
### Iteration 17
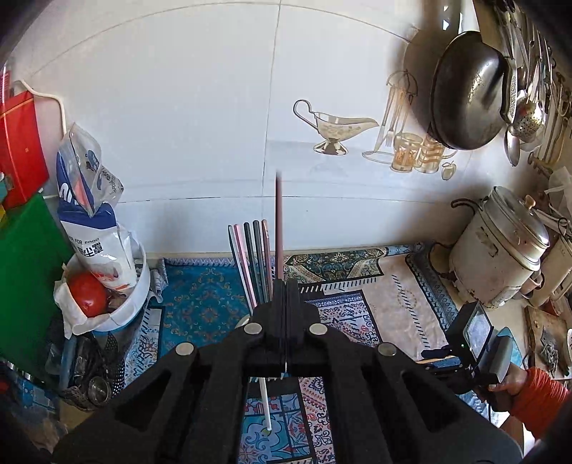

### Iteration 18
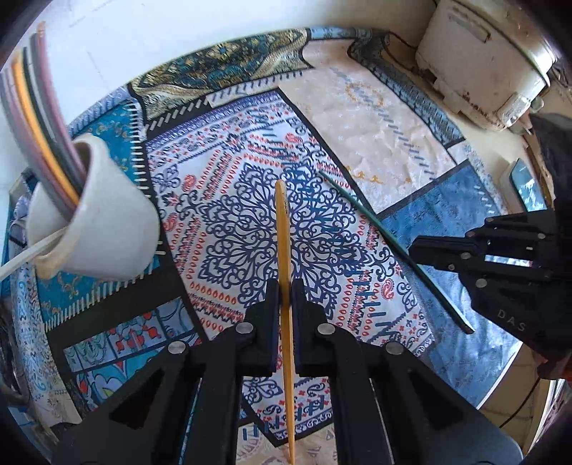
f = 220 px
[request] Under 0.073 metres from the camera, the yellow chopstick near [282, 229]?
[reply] Nope.
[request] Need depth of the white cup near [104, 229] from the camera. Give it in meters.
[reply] Roughly 0.095 metres.
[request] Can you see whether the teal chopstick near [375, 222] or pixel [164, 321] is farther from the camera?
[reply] The teal chopstick near [375, 222].
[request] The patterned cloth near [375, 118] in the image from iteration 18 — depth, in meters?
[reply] Roughly 0.228 metres.
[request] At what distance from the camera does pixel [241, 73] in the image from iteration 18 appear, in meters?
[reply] Roughly 0.243 metres.
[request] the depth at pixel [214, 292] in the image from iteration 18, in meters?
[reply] Roughly 0.158 metres.
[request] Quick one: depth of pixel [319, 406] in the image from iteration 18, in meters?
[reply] Roughly 0.133 metres.
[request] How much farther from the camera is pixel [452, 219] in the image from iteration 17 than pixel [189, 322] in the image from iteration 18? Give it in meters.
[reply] 0.321 metres.
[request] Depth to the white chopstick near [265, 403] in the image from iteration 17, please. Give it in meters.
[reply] Roughly 0.248 metres.
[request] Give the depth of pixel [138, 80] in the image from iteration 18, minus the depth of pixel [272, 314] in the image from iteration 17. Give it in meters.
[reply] 0.079 metres.
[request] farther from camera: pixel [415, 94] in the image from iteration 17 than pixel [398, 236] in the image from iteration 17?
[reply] Nope.
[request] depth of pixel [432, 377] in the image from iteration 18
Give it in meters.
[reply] Roughly 0.048 metres.
